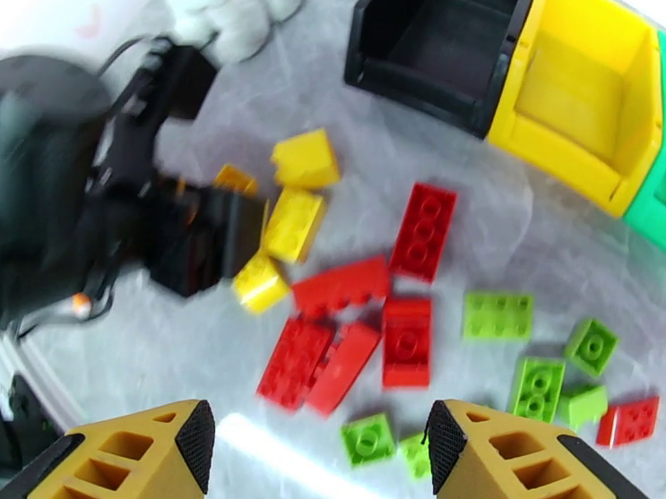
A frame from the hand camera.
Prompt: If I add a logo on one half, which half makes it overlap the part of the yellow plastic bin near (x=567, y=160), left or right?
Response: right

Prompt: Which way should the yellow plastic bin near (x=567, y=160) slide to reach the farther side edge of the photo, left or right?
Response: left

